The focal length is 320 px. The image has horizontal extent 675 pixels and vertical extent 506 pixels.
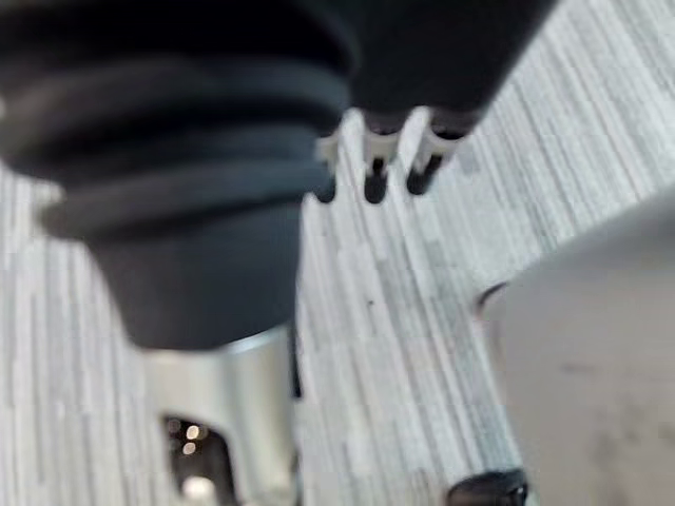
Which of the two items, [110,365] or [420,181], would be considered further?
[110,365]

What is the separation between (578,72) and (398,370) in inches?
25.03

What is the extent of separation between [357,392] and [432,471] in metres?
0.172

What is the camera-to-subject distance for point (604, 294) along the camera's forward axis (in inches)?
6.99

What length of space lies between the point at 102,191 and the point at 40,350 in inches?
51.16

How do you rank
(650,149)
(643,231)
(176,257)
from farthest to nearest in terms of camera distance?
(650,149), (643,231), (176,257)

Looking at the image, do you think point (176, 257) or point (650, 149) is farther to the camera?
point (650, 149)

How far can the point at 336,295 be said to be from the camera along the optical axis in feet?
2.130

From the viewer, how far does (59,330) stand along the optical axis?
3.191ft

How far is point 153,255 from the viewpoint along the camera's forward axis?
0.064 metres

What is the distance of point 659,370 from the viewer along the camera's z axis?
0.150 meters

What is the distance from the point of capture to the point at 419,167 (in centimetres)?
13.0

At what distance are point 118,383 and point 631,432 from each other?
1007mm

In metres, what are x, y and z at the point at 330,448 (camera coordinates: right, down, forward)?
(0.004, 0.344, 0.590)

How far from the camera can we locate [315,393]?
24.50 inches

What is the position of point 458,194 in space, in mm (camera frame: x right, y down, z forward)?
(247, -132, 606)

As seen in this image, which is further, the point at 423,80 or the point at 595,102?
the point at 595,102

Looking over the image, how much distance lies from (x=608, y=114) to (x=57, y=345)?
1467 millimetres

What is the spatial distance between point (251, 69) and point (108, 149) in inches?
1.52

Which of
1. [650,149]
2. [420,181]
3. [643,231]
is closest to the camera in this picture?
[420,181]

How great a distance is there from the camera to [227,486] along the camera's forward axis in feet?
0.186

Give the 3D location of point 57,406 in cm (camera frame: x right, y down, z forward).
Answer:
(-78.8, 41.6, 91.2)

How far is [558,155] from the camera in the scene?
558 mm
